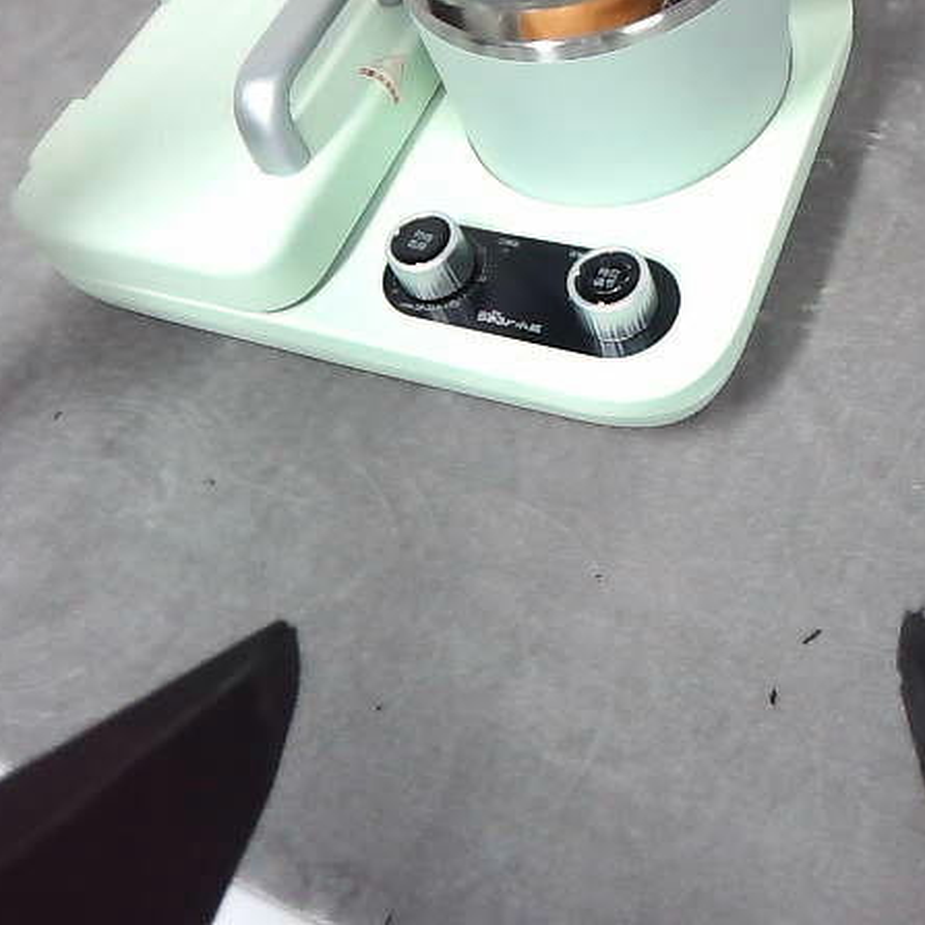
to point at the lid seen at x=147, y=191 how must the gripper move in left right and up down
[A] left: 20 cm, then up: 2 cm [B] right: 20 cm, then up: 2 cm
A
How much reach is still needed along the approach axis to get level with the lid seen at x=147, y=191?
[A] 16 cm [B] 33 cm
B
